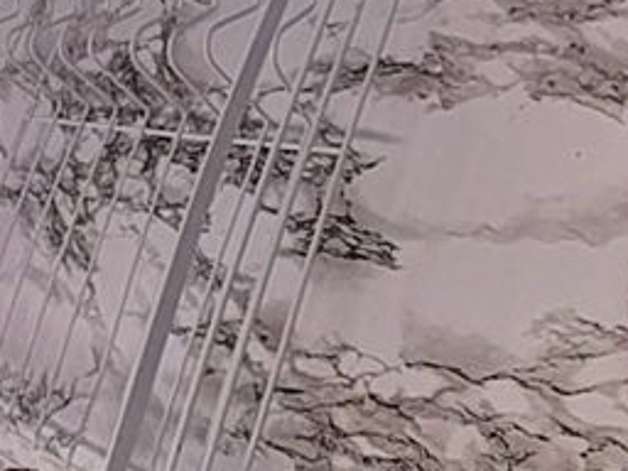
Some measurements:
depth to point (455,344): 36 cm
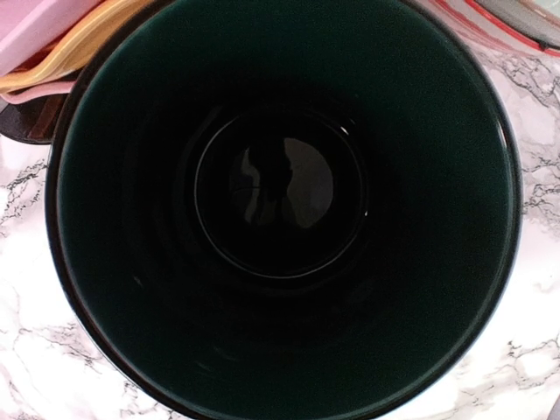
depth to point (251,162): 12 cm
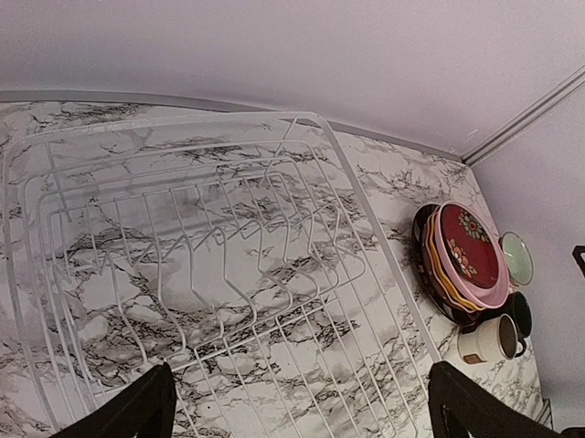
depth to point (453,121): 62 cm
